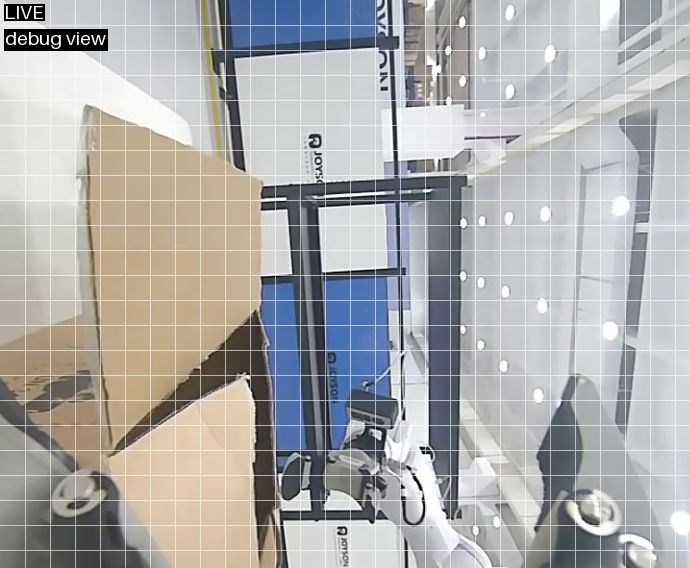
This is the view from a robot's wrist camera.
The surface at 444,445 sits 4 feet from the camera.
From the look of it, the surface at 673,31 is 14 feet from the camera.
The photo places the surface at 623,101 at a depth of 16 feet.
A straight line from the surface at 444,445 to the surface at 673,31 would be 16 feet long.
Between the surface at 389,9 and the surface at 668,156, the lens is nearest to the surface at 389,9.
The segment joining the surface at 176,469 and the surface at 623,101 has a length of 19 feet.
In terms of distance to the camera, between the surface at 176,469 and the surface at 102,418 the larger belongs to the surface at 176,469.
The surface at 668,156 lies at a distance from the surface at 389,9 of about 11 feet.
